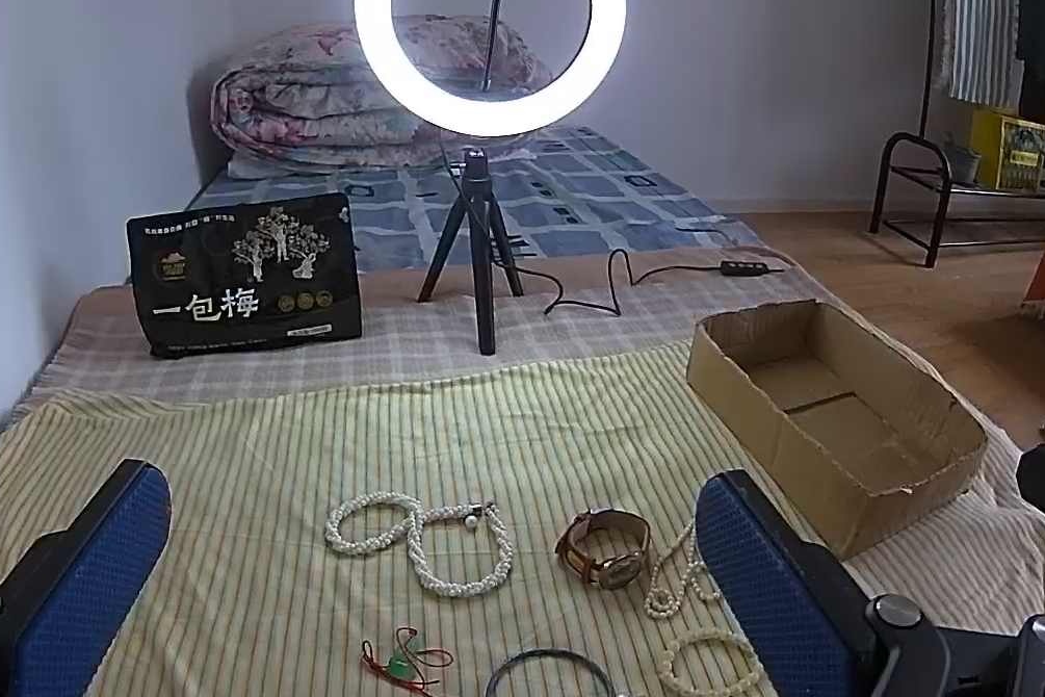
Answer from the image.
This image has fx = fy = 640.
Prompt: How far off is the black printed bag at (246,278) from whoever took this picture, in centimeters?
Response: Estimated at 63.1 centimeters.

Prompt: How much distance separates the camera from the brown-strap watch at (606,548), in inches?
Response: Maybe 15.4 inches.

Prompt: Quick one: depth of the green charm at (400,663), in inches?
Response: About 12.6 inches from the camera.

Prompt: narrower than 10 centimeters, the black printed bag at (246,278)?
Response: No

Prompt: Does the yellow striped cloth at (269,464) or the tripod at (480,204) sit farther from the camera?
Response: It's the tripod.

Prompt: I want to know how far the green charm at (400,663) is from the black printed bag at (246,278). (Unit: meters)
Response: I get 0.418 meters.

